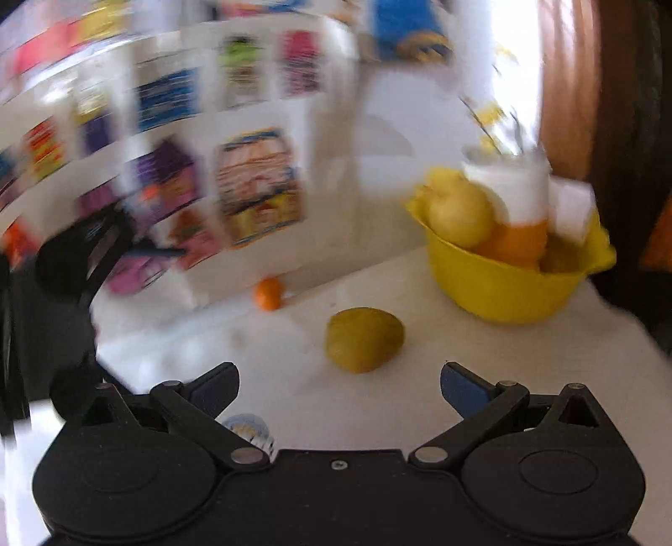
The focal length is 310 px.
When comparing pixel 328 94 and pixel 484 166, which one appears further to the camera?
pixel 328 94

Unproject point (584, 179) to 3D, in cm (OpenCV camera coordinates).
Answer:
(28.0, -12.7, 26.3)

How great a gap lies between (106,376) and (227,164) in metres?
0.194

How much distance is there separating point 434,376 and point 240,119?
27.4cm

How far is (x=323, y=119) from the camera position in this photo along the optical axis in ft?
0.846

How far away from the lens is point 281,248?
1.036 ft

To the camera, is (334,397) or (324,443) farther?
(334,397)

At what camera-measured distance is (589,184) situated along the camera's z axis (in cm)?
27.5

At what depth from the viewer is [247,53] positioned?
0.192 metres

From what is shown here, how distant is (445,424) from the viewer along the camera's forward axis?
21.7cm

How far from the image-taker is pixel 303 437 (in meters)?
0.222

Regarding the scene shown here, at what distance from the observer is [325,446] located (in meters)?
0.216

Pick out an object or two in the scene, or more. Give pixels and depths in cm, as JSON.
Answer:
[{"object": "yellow bowl", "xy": [508, 289], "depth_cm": 23.2}, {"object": "wall", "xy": [330, 168], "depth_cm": 29.1}, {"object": "orange", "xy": [269, 294], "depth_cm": 31.8}]

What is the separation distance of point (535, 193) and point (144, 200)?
1.096 ft

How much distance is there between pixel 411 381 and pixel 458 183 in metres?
0.164

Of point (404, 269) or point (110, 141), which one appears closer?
point (110, 141)

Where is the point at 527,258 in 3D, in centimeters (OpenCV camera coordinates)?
(17.1, -2.9, 24.9)

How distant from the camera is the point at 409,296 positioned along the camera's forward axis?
33.0cm
